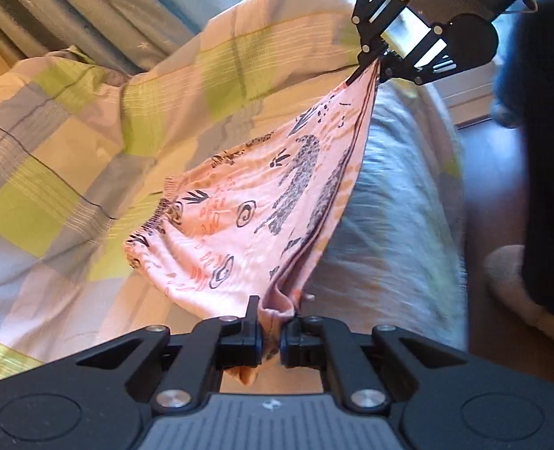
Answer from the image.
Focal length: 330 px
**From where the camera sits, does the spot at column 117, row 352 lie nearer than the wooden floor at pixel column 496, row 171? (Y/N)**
Y.

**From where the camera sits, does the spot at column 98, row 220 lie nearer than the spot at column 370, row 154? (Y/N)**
N.

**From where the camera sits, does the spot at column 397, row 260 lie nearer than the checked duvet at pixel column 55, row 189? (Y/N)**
Y.

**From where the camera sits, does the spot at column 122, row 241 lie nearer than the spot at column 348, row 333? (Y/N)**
N.

